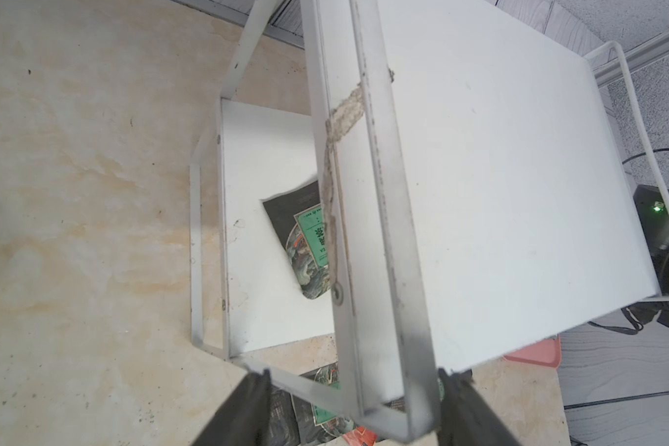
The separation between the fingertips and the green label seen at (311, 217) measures 20.0 cm.
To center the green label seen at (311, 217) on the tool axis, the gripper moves 2.9 cm left and 6.0 cm down.
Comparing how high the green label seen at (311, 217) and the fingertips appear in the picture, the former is higher.
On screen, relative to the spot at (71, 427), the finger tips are higher.
